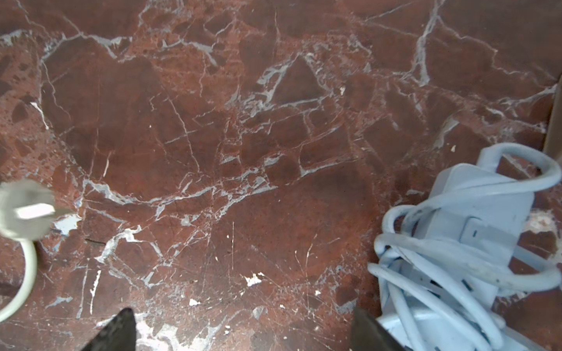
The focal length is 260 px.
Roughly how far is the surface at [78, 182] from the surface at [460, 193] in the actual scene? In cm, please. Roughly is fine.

I get 28 cm.

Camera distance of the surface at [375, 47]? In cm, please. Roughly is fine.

The depth is 24 cm.

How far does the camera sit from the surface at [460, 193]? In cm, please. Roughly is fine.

Roughly 18 cm.

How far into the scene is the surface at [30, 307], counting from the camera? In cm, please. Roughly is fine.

Close to 18 cm.

